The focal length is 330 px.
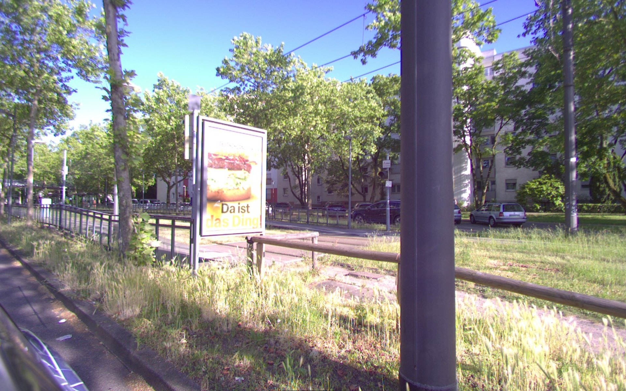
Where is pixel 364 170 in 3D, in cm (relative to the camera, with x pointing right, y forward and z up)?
(804, 4695, 338)

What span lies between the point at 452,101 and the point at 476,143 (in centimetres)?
3466

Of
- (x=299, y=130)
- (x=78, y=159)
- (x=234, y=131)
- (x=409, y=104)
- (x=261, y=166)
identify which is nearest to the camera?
(x=409, y=104)

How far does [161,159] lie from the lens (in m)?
34.8

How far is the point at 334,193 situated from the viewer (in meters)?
46.4

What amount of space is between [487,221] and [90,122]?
52935 millimetres

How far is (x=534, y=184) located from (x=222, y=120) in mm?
36203

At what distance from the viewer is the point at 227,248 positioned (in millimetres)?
9653

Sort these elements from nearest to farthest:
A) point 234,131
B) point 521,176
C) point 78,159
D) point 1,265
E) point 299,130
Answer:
point 234,131 → point 1,265 → point 299,130 → point 521,176 → point 78,159

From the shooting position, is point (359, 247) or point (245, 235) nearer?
point (245, 235)

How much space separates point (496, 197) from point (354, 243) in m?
34.4

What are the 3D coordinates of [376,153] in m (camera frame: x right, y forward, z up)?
(7.18, 34.19, 4.15)

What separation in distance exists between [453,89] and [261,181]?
467 cm

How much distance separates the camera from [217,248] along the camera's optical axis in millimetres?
9573

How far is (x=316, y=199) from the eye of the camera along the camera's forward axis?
52.8m

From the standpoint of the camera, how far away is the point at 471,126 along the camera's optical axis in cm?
3235

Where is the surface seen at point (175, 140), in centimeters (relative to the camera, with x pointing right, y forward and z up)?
(-1267, 3100, 498)

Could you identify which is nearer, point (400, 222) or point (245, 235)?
point (245, 235)

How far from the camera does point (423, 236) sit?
1168 centimetres

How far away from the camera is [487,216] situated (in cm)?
2054

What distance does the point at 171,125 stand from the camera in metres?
28.1

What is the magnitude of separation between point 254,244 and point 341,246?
2.77 m
